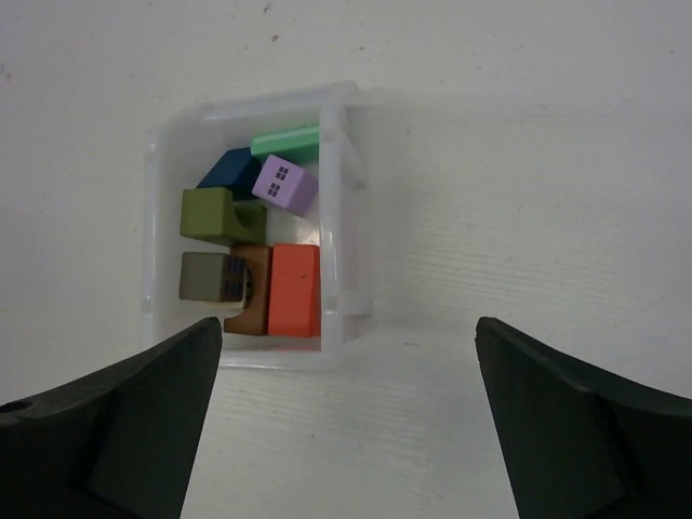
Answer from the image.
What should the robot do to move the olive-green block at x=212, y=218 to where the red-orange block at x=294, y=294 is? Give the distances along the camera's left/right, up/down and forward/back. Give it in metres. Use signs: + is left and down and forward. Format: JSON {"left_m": -0.050, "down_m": 0.047, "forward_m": 0.005}
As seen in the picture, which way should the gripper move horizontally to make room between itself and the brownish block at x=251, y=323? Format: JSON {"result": "right"}
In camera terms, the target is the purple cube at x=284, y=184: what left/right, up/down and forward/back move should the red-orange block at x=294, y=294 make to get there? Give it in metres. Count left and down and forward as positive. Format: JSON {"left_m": 0.009, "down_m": -0.072, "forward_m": 0.018}
